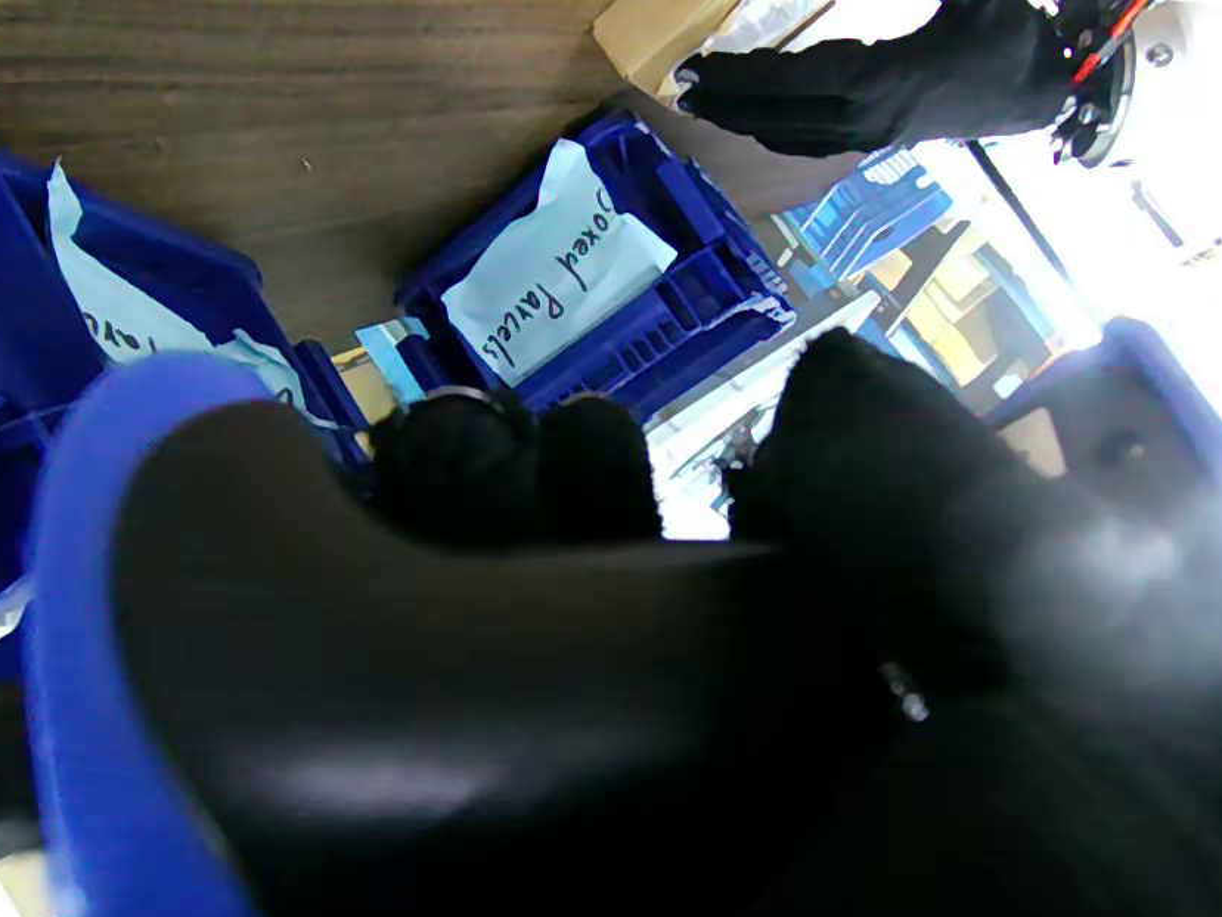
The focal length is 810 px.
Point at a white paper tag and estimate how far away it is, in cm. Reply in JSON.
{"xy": [574, 259], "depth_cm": 47.1}
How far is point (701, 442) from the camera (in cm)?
82.3
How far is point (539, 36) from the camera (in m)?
0.386
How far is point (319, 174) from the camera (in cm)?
37.5
